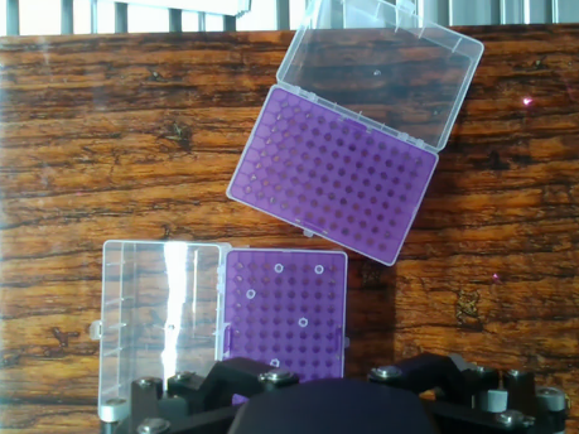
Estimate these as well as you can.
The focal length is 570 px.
The real-world width of the lighter purple holder near (331, 174) is close to 3.1 inches.
The distance from the camera to the lighter purple holder near (331, 174) is 14.9 inches.
The maximum extent of the lighter purple holder near (331, 174) is roughly 4.8 inches.
